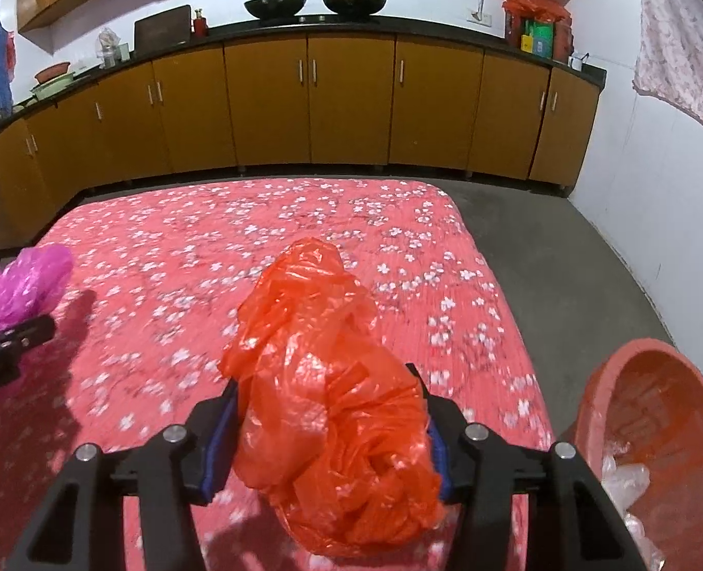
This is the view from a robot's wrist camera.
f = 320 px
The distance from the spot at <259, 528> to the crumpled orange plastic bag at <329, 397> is 9.4 centimeters.
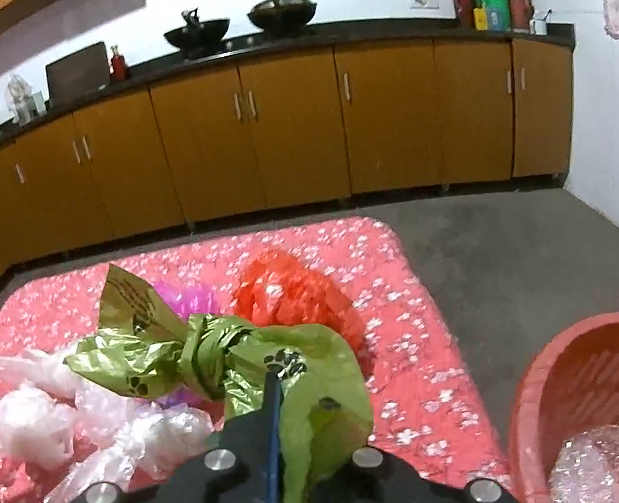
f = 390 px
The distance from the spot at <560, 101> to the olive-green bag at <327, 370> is 194.0 centimeters.
